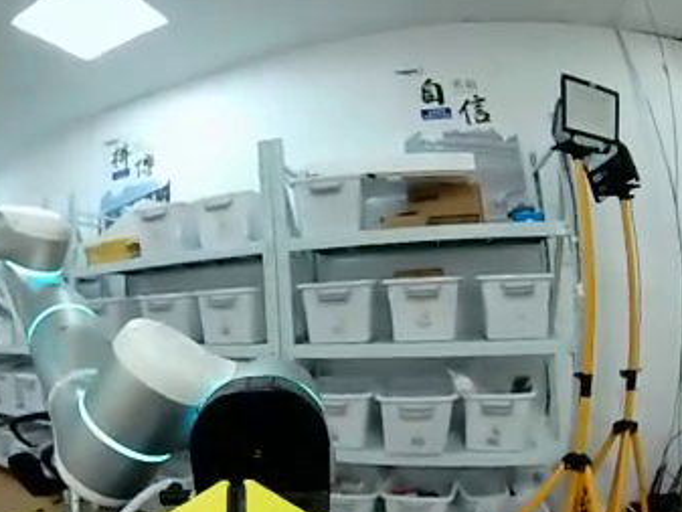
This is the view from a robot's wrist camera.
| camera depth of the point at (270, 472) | 17.8 centimetres. |
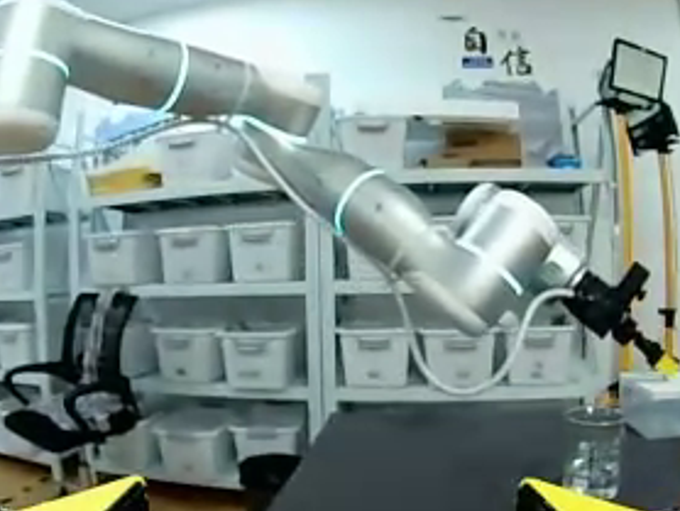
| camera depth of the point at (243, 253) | 205.9 centimetres. |
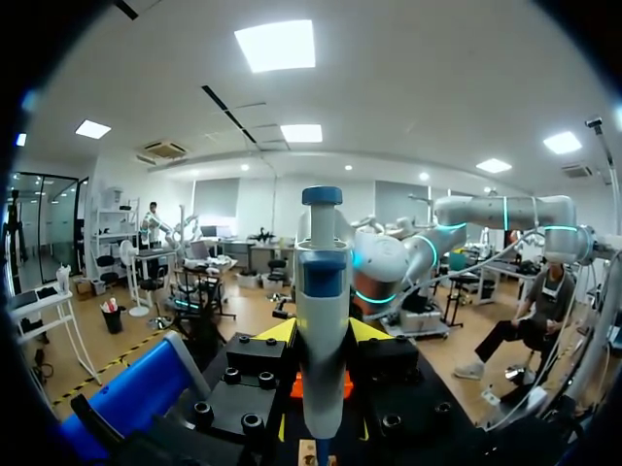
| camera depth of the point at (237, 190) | 531.6 centimetres. |
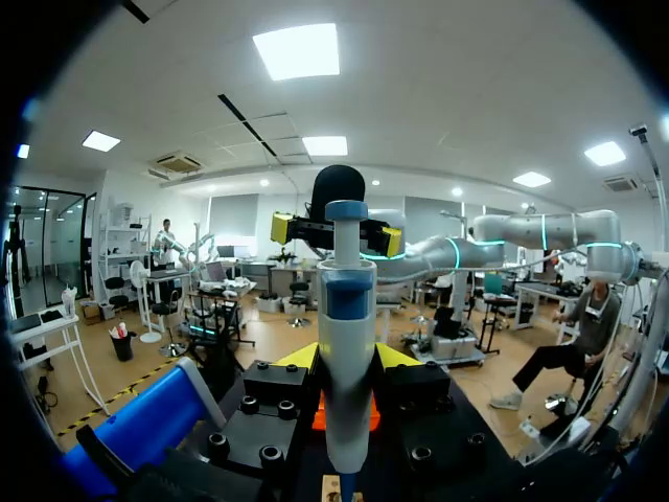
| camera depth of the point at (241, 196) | 536.8 centimetres. |
